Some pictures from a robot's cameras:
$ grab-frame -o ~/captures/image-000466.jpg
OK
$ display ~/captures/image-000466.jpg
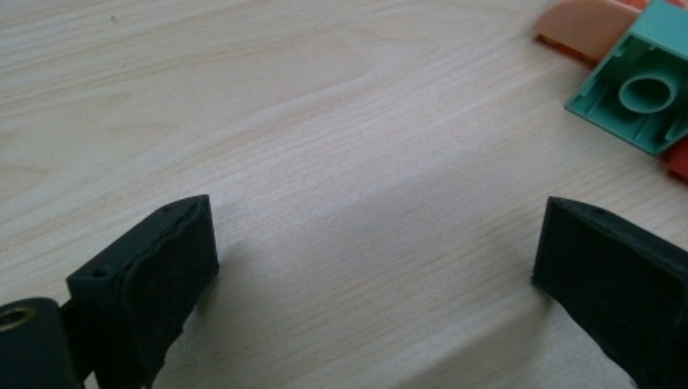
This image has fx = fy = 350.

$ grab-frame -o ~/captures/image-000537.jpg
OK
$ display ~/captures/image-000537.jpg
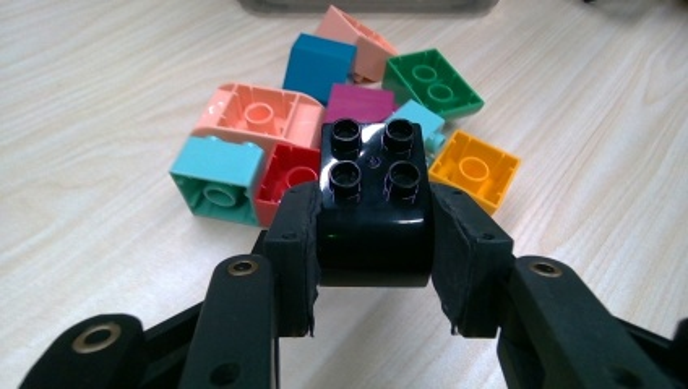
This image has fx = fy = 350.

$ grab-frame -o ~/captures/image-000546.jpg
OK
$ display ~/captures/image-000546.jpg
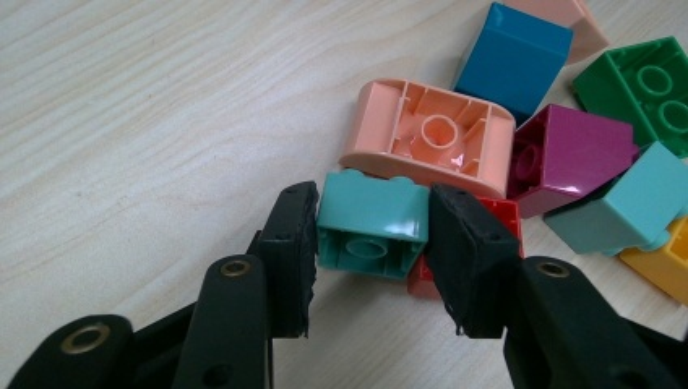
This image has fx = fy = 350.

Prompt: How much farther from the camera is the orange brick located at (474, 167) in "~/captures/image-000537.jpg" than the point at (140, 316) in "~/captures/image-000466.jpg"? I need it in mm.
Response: 96 millimetres

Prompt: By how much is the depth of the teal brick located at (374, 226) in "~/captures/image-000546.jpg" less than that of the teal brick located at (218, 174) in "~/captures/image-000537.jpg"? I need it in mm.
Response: 46 millimetres

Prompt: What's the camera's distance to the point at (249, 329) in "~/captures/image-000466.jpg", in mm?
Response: 94 millimetres

